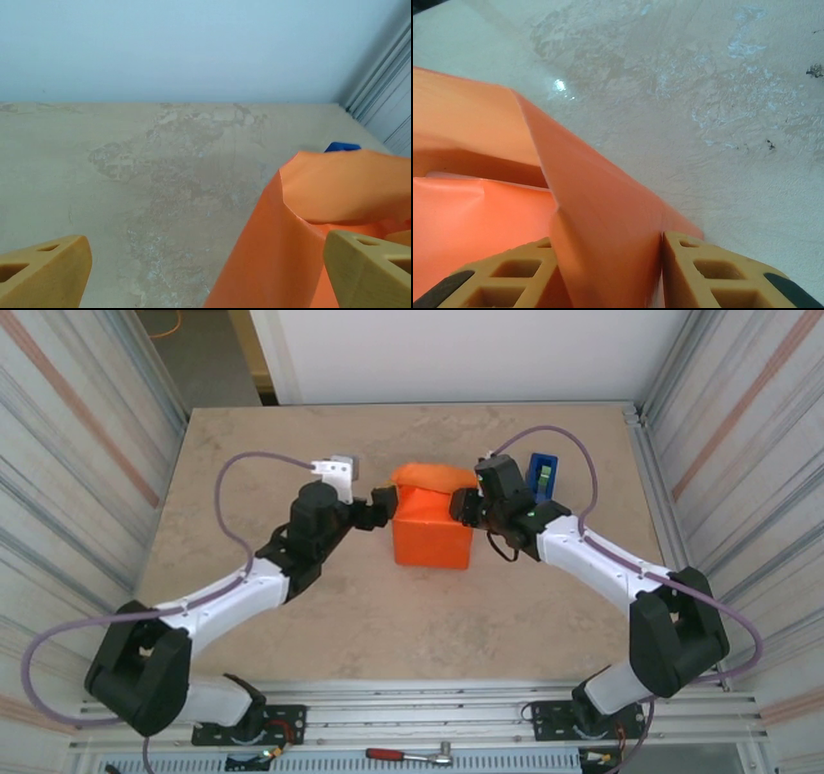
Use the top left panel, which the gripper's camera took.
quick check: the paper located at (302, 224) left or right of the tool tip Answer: right
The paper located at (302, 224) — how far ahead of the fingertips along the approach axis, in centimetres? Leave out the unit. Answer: 1.3
